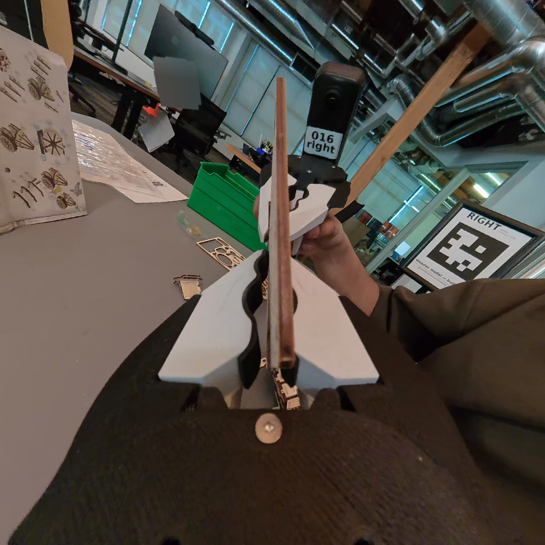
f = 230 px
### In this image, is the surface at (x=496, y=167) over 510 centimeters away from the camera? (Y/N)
N

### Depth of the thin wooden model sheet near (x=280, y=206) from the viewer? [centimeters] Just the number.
6.4

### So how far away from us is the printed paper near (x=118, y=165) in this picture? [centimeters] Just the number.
47.7

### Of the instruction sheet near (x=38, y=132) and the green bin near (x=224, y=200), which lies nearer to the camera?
instruction sheet

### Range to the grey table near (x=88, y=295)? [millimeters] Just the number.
221

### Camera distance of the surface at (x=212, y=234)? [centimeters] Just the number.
49.4

